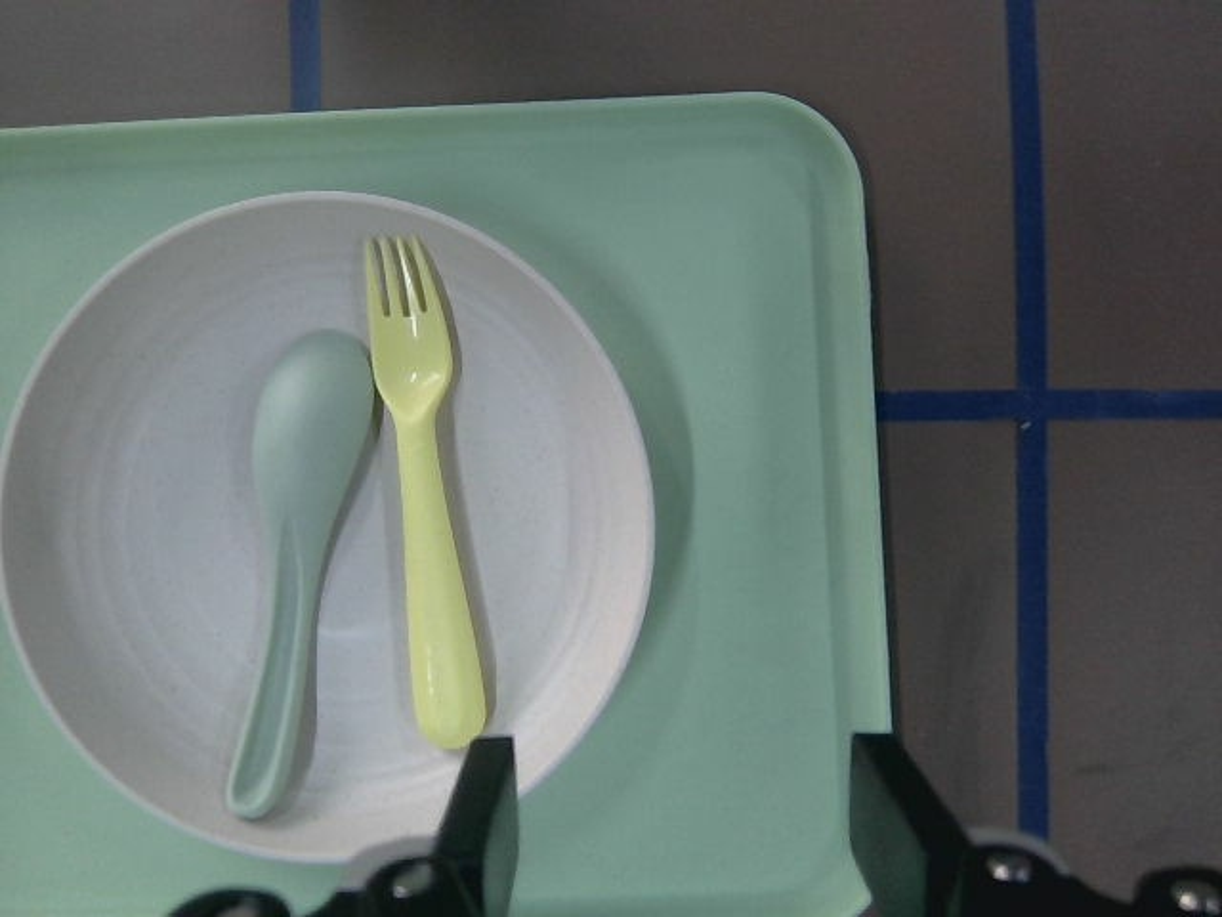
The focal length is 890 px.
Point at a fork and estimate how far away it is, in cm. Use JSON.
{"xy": [409, 323], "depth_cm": 27.8}
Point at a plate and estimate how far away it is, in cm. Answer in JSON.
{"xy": [138, 583], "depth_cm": 28.7}
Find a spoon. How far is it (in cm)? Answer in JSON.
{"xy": [316, 402], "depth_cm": 27.6}
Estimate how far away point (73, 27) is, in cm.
29.3
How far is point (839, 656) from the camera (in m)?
0.285
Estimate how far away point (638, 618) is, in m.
0.264
